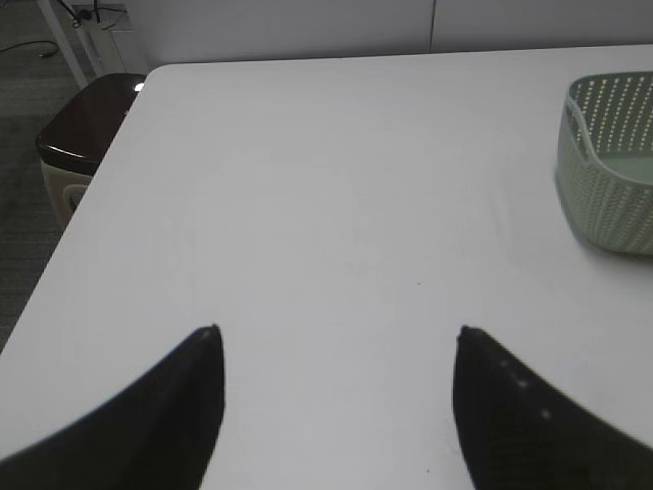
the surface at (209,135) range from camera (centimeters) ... 58.2
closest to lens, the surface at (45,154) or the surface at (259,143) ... surface at (259,143)
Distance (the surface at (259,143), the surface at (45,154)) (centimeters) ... 36.0
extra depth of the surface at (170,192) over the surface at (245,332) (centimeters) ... 11.4
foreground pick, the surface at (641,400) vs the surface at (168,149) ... surface at (641,400)
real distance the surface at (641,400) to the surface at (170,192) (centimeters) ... 44.7
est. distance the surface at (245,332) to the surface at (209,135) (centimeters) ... 26.8
